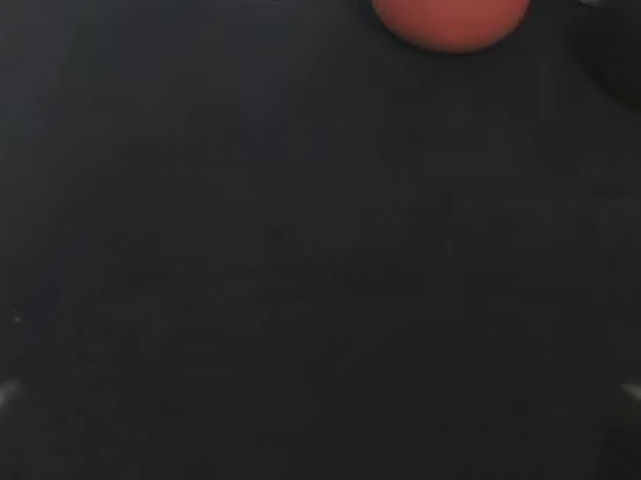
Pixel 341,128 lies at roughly 19in from the camera.
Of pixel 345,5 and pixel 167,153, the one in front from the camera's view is pixel 167,153.
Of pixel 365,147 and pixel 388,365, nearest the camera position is pixel 388,365.
